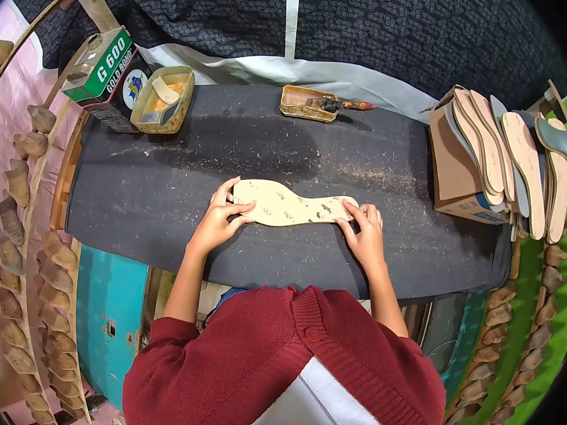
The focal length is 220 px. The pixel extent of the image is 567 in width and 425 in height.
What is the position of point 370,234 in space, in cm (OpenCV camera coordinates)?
(15.3, 3.8, 36.2)

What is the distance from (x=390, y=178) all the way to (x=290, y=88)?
32.0 cm

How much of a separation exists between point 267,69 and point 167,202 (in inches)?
20.25

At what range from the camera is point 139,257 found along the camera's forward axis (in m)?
0.392

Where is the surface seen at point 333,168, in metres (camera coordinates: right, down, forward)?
(0.114, -0.098, 0.478)

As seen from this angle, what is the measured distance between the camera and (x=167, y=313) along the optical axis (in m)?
0.333

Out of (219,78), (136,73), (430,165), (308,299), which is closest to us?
(308,299)

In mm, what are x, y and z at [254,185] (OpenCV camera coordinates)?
(-56, -52, 410)

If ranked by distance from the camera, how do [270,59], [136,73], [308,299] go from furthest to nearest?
[270,59] → [136,73] → [308,299]

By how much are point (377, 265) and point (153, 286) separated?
3.429 feet

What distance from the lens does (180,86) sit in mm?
443

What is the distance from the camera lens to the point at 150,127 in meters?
0.378

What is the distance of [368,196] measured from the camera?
441 mm

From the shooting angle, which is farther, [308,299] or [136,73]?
[136,73]

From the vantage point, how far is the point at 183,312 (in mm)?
334

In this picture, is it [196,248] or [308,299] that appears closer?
[308,299]

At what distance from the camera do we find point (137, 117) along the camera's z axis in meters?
0.390

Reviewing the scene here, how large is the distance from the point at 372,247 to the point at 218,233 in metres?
0.268

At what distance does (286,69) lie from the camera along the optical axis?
59.5cm

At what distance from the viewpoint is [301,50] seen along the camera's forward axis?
51.0cm

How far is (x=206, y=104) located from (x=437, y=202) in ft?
1.987

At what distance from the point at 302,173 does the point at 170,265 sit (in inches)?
13.31

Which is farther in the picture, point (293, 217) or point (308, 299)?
point (293, 217)
